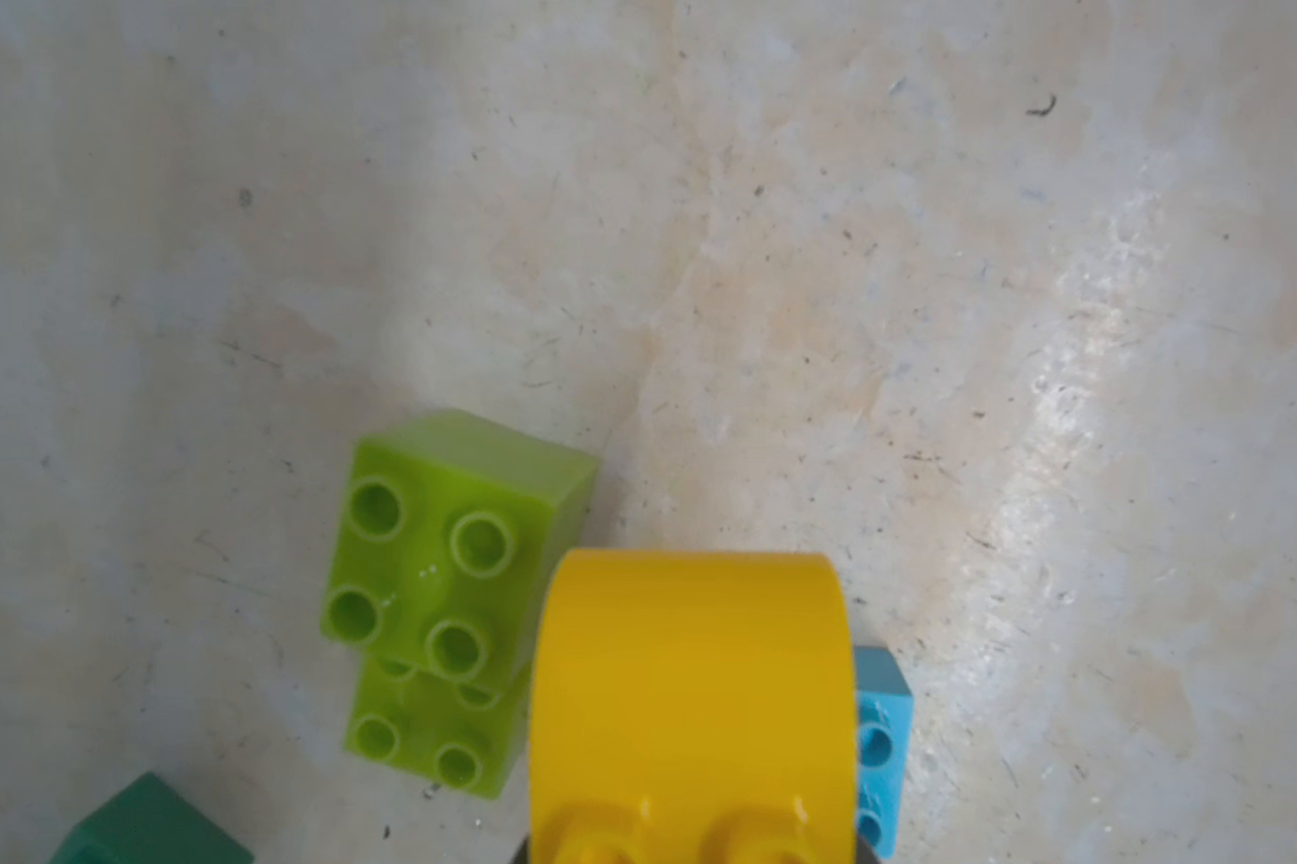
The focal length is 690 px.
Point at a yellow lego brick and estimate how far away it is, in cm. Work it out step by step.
Location: (695, 690)
Edges: (531, 795), (855, 795)
Apparent span = 855 - 531 = 324 px
Real span ≈ 3.0 cm
Distance from the camera = focal length * real span / apparent span = 690 * 3.0 / 324 = 6.4 cm
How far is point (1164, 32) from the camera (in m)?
0.118
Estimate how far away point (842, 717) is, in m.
0.066
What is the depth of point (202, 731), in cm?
15.3
